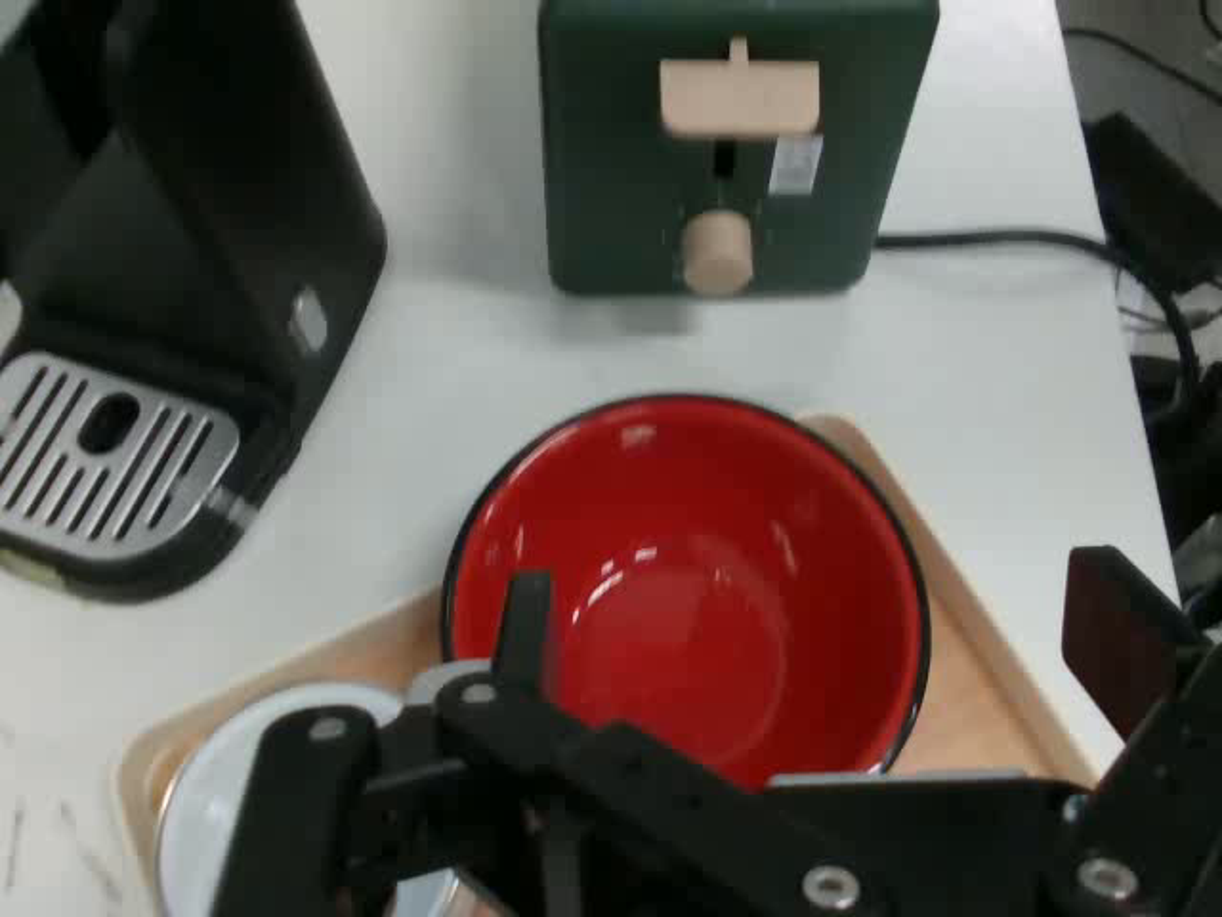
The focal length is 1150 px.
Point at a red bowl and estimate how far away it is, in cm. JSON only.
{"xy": [686, 572], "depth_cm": 42.5}
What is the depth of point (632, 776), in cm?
11.0
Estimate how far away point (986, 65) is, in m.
0.553
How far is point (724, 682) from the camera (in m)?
0.408
